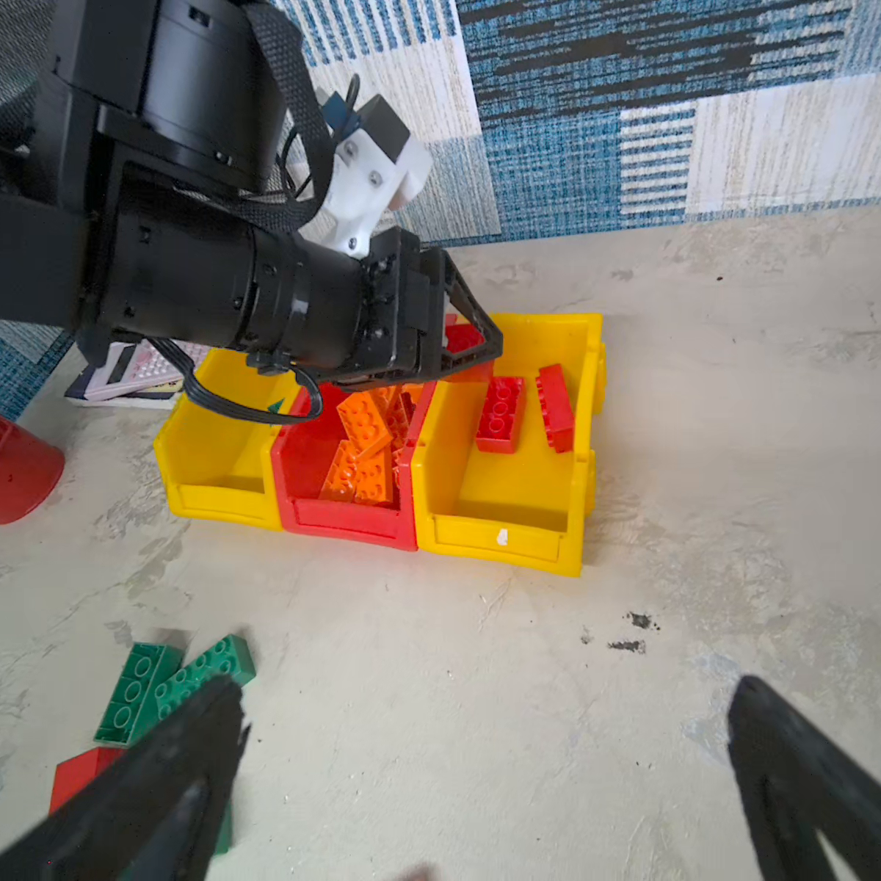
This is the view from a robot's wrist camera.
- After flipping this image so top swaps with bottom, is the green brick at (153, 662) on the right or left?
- left
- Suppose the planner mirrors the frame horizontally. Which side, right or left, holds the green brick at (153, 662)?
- right
